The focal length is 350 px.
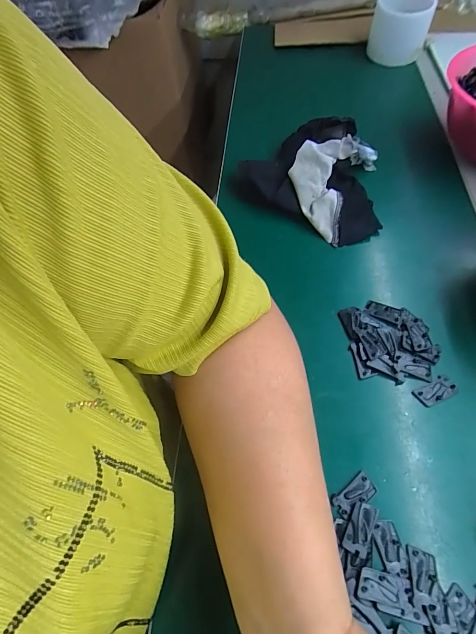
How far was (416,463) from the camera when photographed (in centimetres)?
26.7

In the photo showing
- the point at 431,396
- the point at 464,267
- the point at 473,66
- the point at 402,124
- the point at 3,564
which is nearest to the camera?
the point at 3,564

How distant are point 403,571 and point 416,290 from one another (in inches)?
9.19

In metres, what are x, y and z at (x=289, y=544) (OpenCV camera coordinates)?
(0.026, 0.115, 0.178)

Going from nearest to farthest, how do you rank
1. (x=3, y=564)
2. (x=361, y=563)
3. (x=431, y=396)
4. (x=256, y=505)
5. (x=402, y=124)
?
1. (x=3, y=564)
2. (x=256, y=505)
3. (x=361, y=563)
4. (x=431, y=396)
5. (x=402, y=124)

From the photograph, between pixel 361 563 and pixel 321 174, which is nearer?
pixel 361 563

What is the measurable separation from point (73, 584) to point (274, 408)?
0.414 feet

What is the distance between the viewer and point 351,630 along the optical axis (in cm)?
15.8

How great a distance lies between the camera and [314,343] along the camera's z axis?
1.075ft

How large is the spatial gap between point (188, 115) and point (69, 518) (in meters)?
1.04

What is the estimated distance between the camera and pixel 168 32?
641 mm

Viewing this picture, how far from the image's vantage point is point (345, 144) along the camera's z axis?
399 mm

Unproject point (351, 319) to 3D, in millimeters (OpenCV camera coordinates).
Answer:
(108, 2, 331)

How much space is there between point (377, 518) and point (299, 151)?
1.181 feet

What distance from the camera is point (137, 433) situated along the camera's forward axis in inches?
6.81

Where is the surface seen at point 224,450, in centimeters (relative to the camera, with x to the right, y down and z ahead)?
(-0.8, 8.0, 20.9)

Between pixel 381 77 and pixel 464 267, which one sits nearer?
pixel 464 267

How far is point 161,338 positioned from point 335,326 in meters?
0.20

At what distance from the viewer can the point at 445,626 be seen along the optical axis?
0.21 m

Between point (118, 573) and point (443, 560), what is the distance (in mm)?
211

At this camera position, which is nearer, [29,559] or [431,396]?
[29,559]

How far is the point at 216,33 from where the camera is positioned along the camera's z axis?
709mm

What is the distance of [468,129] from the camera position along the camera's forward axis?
15.10 inches
